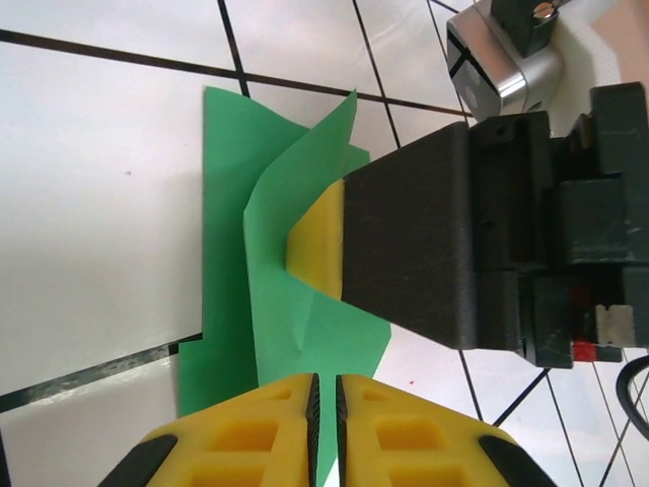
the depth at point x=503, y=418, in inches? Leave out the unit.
9.4
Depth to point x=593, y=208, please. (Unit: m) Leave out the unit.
0.088
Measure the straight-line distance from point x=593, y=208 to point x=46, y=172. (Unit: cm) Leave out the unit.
14.1
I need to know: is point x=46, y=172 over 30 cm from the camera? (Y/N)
N.
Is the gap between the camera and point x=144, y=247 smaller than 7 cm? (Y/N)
N.
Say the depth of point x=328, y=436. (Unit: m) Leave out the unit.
0.153
